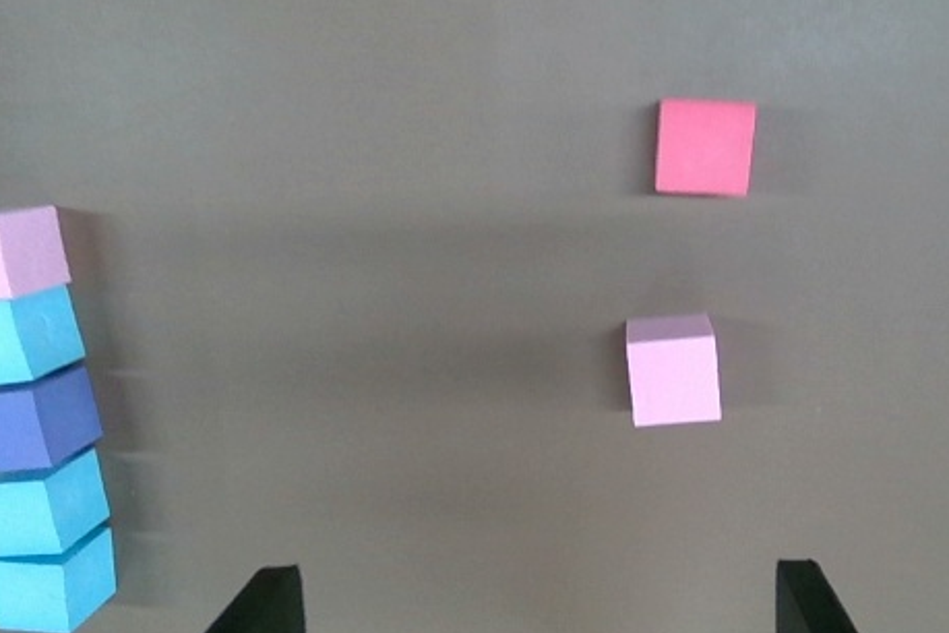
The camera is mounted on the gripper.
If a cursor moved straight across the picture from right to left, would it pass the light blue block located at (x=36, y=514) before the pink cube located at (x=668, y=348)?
no
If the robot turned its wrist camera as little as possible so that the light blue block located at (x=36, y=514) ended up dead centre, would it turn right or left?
left
